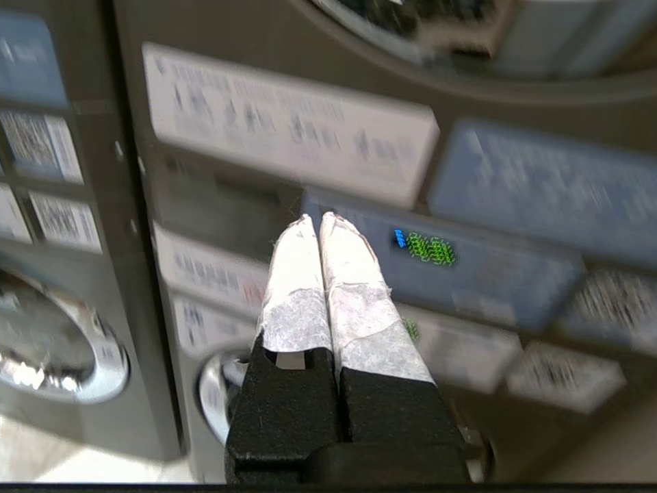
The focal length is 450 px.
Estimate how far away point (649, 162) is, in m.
0.349
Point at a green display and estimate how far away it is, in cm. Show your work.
Position in the image: (431, 249)
Opposite edges: (393, 241), (455, 254)
Apparent size = √((455 - 393)² + (254 - 241)²) = 63 px
True size ≈ 6.4 cm
Distance from the camera = focal length · true size / apparent size = 450 · 6.4 / 63 = 45.7 cm
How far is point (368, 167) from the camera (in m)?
0.424
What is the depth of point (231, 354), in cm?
73.2
